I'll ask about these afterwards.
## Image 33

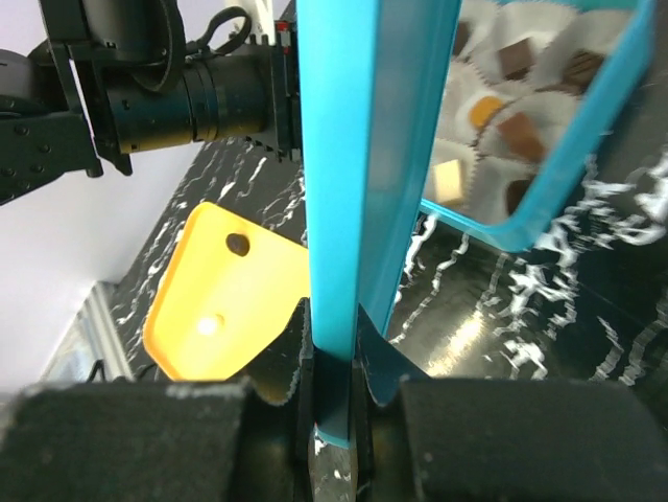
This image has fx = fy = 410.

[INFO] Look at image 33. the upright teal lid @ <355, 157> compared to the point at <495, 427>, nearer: The point at <495, 427>.
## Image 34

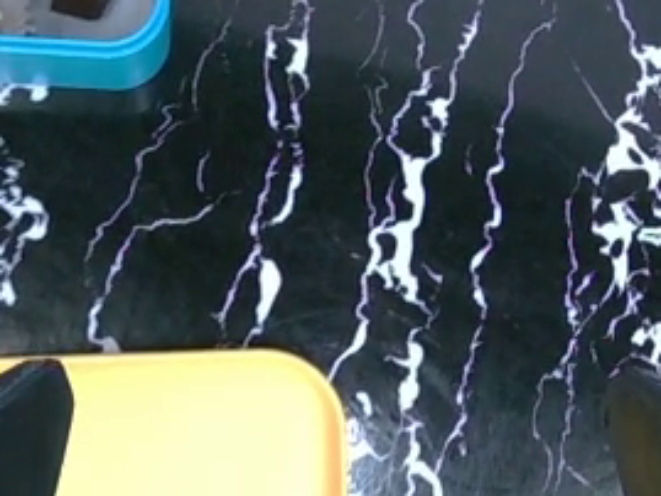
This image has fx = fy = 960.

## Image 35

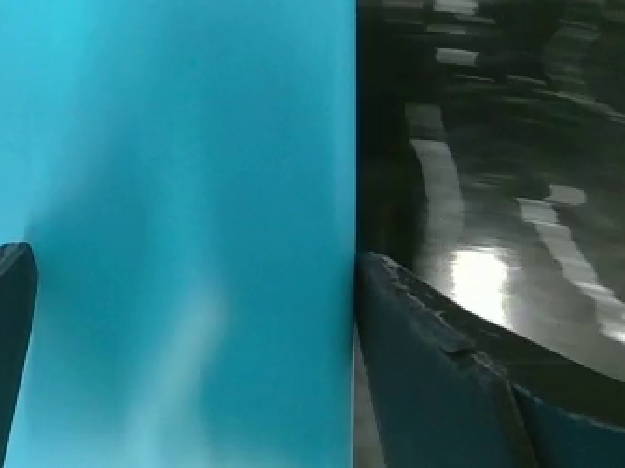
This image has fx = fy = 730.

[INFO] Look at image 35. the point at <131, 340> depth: 0.142 meters.
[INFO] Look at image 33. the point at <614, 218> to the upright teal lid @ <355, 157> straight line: 0.283 meters.
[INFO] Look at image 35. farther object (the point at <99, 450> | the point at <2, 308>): The point at <99, 450>.
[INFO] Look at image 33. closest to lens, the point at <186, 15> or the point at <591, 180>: The point at <591, 180>.
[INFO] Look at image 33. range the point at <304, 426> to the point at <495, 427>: 0.053 meters.
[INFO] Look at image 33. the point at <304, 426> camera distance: 0.077 meters.
